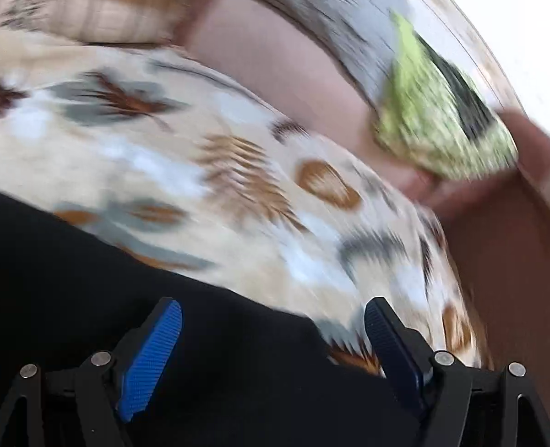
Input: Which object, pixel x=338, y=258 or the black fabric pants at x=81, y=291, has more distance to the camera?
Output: pixel x=338, y=258
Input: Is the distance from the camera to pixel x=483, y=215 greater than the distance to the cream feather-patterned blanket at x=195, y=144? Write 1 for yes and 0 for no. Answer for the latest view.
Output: 1
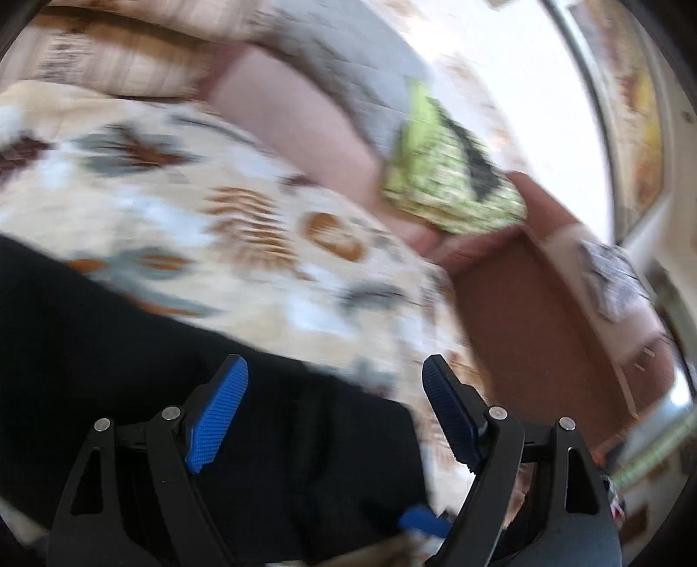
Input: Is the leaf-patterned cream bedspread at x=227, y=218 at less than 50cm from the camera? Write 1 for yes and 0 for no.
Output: 1
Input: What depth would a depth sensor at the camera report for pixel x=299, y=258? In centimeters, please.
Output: 31.4
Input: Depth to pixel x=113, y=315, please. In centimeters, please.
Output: 10.7
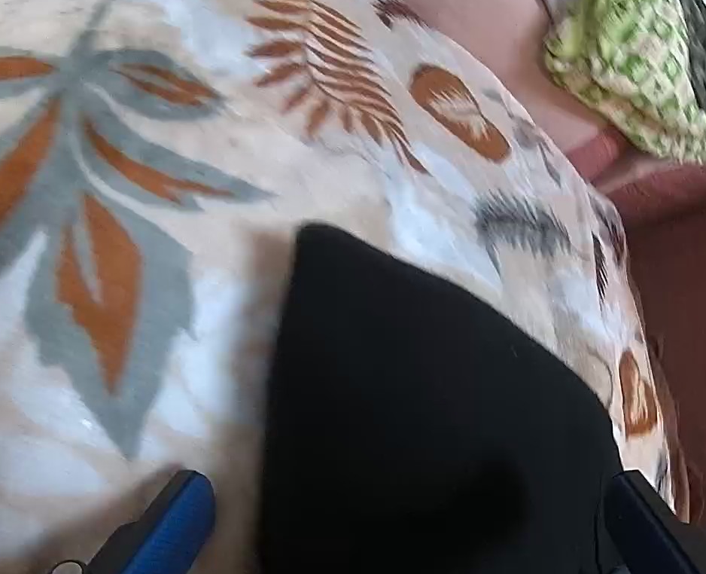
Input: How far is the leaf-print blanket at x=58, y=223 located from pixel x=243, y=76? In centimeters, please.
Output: 11.6
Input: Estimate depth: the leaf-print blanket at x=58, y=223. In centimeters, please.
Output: 10.8
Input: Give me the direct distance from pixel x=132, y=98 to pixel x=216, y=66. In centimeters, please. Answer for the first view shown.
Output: 30.8
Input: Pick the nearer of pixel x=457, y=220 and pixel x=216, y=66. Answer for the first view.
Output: pixel x=216, y=66
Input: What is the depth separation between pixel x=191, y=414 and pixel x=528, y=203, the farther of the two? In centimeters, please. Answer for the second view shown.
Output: 64.4
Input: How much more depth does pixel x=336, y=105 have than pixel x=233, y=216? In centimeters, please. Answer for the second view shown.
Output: 22.5
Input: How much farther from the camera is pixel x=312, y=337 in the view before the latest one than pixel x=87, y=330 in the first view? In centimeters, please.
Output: 14.8
